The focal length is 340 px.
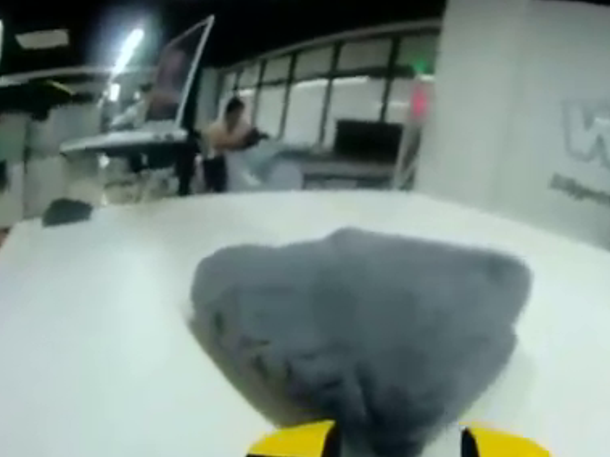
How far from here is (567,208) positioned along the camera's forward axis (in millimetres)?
2003

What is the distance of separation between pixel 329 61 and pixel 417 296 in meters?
5.039

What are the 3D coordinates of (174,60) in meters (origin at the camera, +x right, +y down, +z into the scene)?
(-0.328, -0.396, 0.701)

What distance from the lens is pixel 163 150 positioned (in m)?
0.678

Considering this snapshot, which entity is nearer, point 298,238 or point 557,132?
point 298,238

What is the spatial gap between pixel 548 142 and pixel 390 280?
8.820 ft

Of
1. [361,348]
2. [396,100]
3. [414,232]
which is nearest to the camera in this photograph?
[361,348]

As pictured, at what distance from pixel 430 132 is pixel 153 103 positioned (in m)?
2.418

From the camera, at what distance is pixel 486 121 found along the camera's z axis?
230.9 centimetres

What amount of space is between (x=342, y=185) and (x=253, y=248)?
241.0 cm

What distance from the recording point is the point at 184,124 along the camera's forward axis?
0.648 m

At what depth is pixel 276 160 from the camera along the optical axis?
241.3cm

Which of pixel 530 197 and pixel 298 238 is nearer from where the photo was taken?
pixel 298 238

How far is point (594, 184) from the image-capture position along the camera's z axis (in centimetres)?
182.3

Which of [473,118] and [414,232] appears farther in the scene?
[473,118]

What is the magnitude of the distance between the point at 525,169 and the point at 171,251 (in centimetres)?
266.7

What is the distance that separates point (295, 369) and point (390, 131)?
3.386 m

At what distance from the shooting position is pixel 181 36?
0.713 m

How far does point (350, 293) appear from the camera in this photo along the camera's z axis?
0.603 ft

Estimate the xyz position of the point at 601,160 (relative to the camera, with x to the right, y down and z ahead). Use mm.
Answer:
(2081, -595, 1765)

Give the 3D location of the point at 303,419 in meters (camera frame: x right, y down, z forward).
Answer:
(-0.005, 0.094, 0.152)

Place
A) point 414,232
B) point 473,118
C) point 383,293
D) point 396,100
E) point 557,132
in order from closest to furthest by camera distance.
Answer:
point 383,293 < point 414,232 < point 557,132 < point 473,118 < point 396,100

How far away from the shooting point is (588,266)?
0.489 metres
